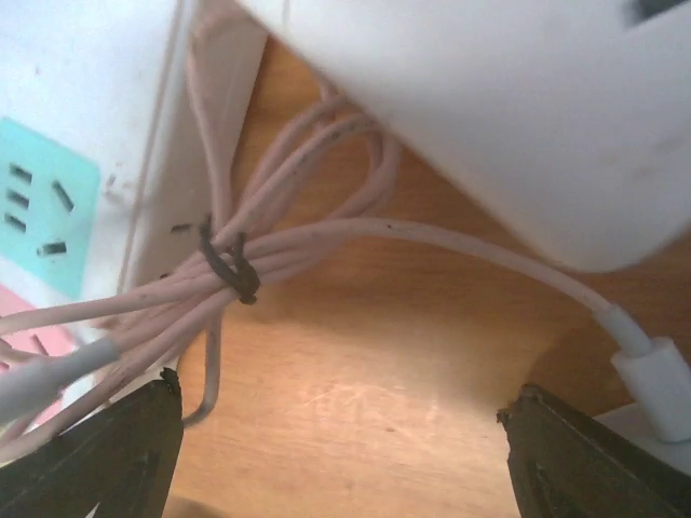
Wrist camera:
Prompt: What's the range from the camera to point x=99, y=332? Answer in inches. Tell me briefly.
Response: Point x=99, y=332 sits about 3.9 in away.

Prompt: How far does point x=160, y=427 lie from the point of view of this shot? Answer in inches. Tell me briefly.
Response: Point x=160, y=427 sits about 3.4 in away.

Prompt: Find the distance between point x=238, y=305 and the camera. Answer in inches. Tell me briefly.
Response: Looks like 4.7 in.

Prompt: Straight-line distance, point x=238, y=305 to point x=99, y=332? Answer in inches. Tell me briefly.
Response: Somewhere around 1.4 in.

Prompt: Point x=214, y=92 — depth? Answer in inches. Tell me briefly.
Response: It's roughly 3.5 in from the lens.

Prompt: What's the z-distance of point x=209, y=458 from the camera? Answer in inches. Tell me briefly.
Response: Approximately 5.3 in.

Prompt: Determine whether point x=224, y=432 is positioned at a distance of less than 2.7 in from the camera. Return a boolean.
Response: false

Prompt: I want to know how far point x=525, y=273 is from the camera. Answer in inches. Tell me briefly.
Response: 3.7 in.

